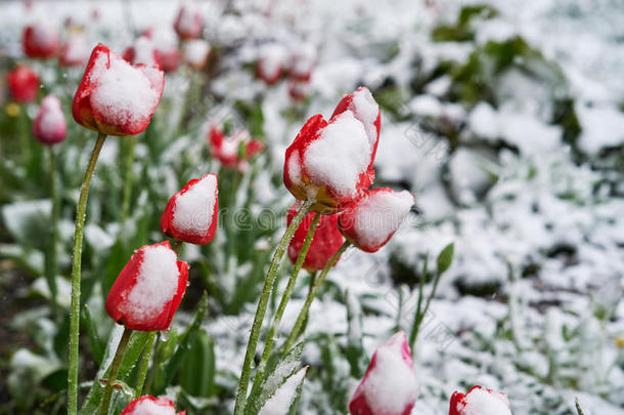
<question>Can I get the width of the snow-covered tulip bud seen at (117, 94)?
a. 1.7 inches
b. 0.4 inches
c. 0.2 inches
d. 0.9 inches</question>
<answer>a</answer>
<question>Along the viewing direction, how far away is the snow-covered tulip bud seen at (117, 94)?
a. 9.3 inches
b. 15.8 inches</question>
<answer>b</answer>
